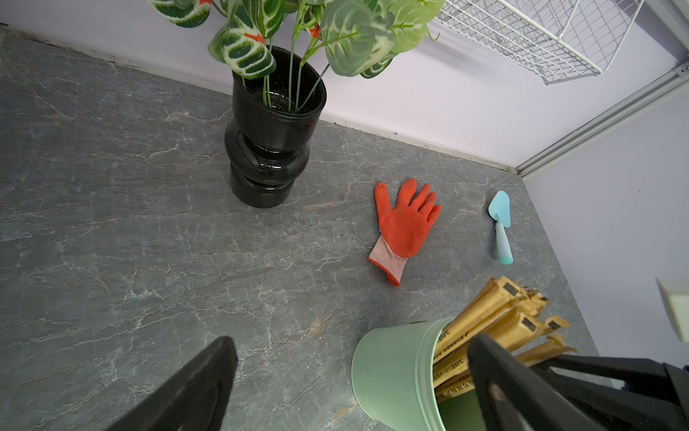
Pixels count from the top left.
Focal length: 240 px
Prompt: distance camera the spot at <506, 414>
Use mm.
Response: 79

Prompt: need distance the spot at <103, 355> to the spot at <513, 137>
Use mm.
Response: 884

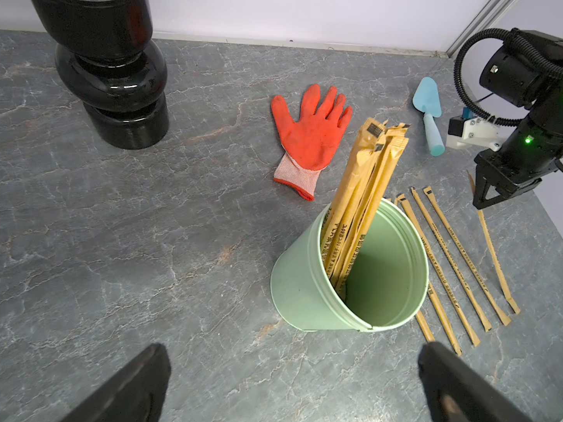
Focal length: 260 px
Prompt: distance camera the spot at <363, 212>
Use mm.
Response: 212

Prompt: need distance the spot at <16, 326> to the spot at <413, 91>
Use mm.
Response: 732

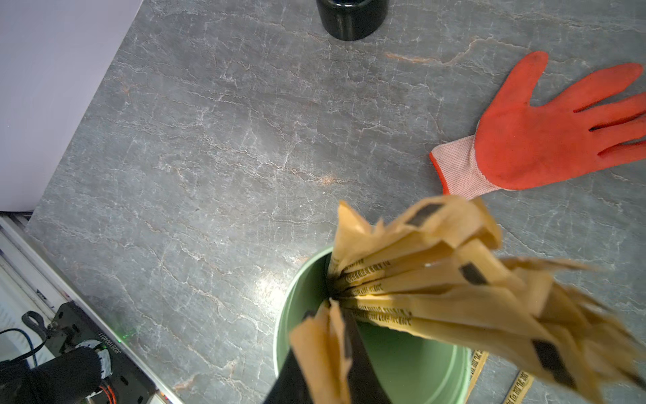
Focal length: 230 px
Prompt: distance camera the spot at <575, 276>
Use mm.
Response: 234

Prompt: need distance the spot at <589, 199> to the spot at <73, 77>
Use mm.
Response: 738

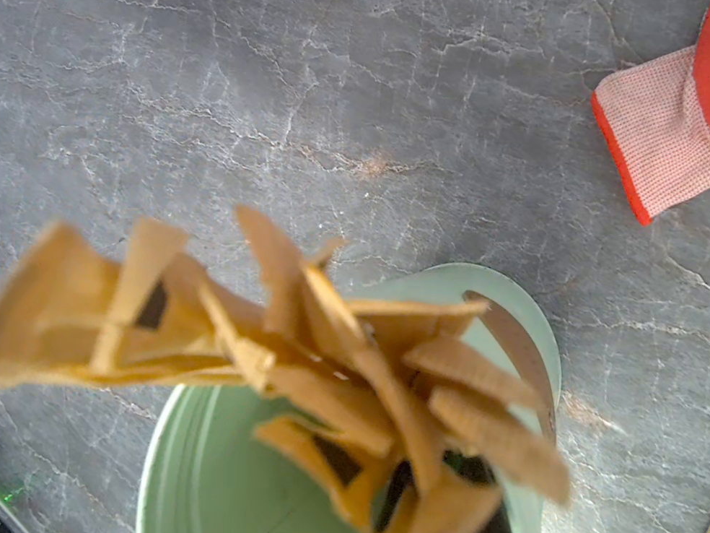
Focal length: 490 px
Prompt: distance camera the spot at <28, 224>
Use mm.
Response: 405

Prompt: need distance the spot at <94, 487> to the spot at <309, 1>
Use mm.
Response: 339

